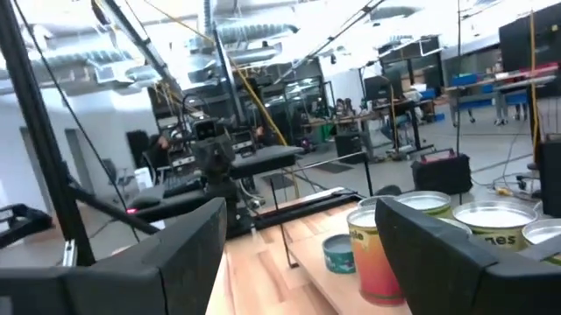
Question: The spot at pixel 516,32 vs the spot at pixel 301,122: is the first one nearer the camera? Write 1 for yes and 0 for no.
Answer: 1

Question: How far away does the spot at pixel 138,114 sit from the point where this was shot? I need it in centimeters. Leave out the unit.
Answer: 479

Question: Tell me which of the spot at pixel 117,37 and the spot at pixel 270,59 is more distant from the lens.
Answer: spot at pixel 270,59

